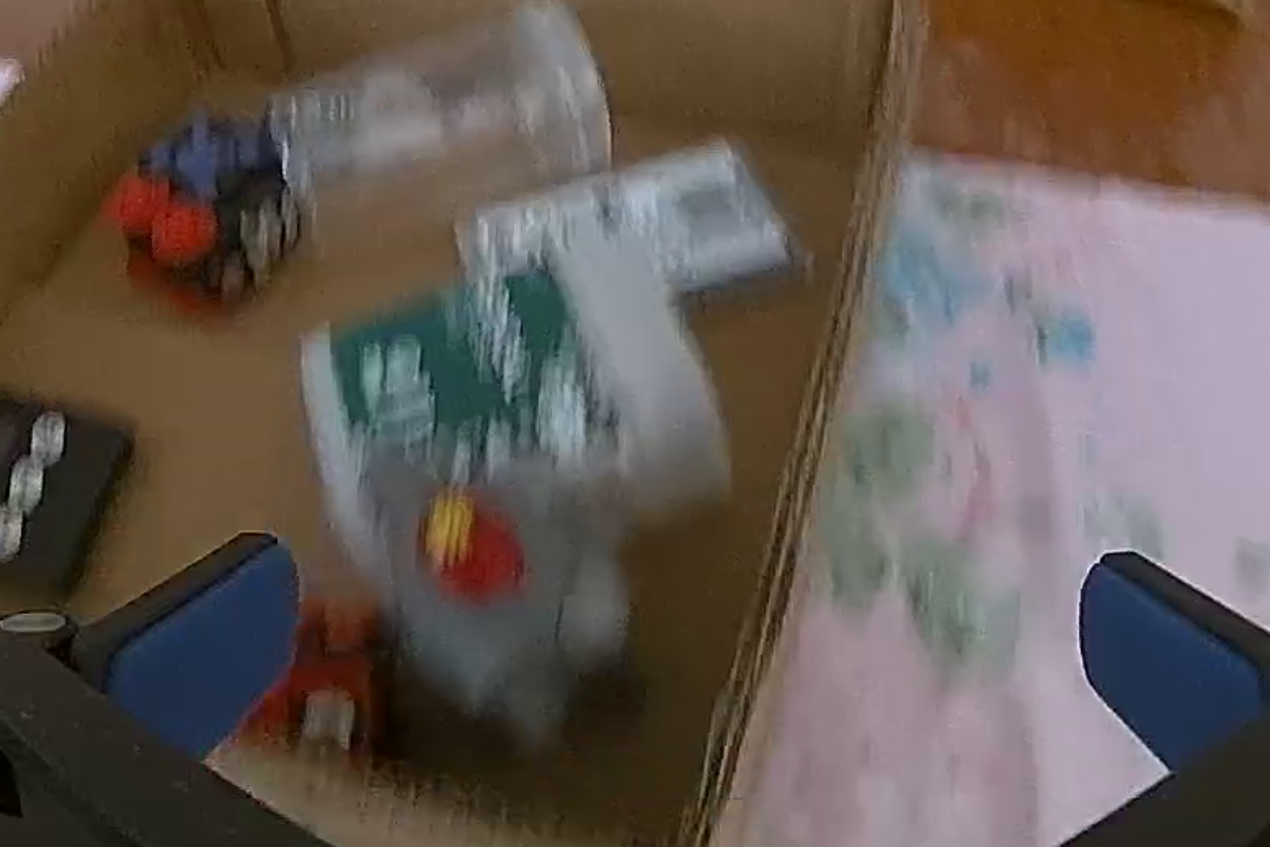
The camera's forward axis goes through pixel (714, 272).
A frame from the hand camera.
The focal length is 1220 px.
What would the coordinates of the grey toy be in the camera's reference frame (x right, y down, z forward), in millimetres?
-31, 61, 192
